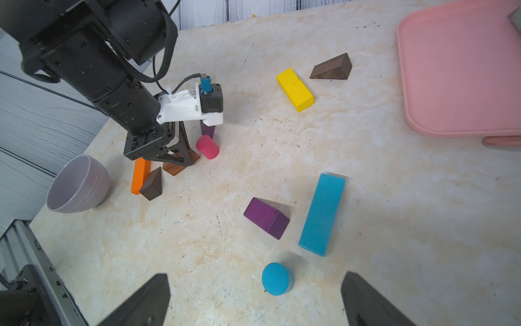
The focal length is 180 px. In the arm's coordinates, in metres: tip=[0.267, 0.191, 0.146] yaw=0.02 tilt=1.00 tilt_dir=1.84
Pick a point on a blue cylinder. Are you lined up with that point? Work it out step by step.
Blue cylinder: pixel (278, 279)
Where the gripper would land, going straight down: (301, 278)
Offset right in the picture ≈ -0.019 m
Offset up in the picture ≈ -0.001 m
Picture right, in the arm's axes = (cos(yaw), sin(yaw)) = (cos(0.02), sin(0.02)) = (1.000, 0.020)
Picture up, in the arm's axes = (-sin(yaw), cos(yaw)) = (-0.020, 1.000)
Move = offset right × picture right + offset up × picture up = -0.019 × (1.000, 0.020) + (-0.001) × (-0.020, 1.000) = (-0.019, -0.001) m
Target = tip + move = (0.267, 0.191) + (-0.019, -0.001) = (0.248, 0.190) m
Length of the move = √((-0.019)² + (-0.001)²) = 0.019 m
Lined up (within 0.02 m)? 0.019 < 0.02, so yes
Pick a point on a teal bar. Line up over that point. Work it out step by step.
Teal bar: pixel (321, 214)
Where the gripper would land, going straight down: (301, 278)
Offset right in the picture ≈ 0.033 m
Offset up in the picture ≈ 0.062 m
Picture right, in the arm's axes = (cos(yaw), sin(yaw)) = (cos(0.02), sin(0.02)) = (1.000, 0.020)
Picture up, in the arm's axes = (-sin(yaw), cos(yaw)) = (-0.020, 1.000)
Move = offset right × picture right + offset up × picture up = 0.033 × (1.000, 0.020) + 0.062 × (-0.020, 1.000) = (0.032, 0.063) m
Target = tip + move = (0.267, 0.191) + (0.032, 0.063) = (0.299, 0.254) m
Length of the move = √(0.032² + 0.063²) = 0.071 m
Lined up before moving (within 0.02 m)? 0.071 ≥ 0.02, so no
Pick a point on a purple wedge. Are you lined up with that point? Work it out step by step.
Purple wedge: pixel (266, 217)
Where the gripper would land, going straight down: (301, 278)
Offset right in the picture ≈ -0.035 m
Offset up in the picture ≈ 0.063 m
Picture right, in the arm's axes = (cos(yaw), sin(yaw)) = (cos(0.02), sin(0.02)) = (1.000, 0.020)
Picture up, in the arm's axes = (-sin(yaw), cos(yaw)) = (-0.020, 1.000)
Move = offset right × picture right + offset up × picture up = -0.035 × (1.000, 0.020) + 0.063 × (-0.020, 1.000) = (-0.036, 0.062) m
Target = tip + move = (0.267, 0.191) + (-0.036, 0.062) = (0.231, 0.253) m
Length of the move = √((-0.036)² + 0.062²) = 0.072 m
Lined up (within 0.02 m)? 0.072 ≥ 0.02, so no
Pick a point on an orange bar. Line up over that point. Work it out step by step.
Orange bar: pixel (139, 174)
Where the gripper would land, going straight down: (301, 278)
Offset right in the picture ≈ -0.304 m
Offset up in the picture ≈ 0.171 m
Picture right, in the arm's axes = (cos(yaw), sin(yaw)) = (cos(0.02), sin(0.02)) = (1.000, 0.020)
Picture up, in the arm's axes = (-sin(yaw), cos(yaw)) = (-0.020, 1.000)
Move = offset right × picture right + offset up × picture up = -0.304 × (1.000, 0.020) + 0.171 × (-0.020, 1.000) = (-0.307, 0.165) m
Target = tip + move = (0.267, 0.191) + (-0.307, 0.165) = (-0.040, 0.356) m
Length of the move = √((-0.307)² + 0.165²) = 0.349 m
Lined up before moving (within 0.02 m)? 0.349 ≥ 0.02, so no
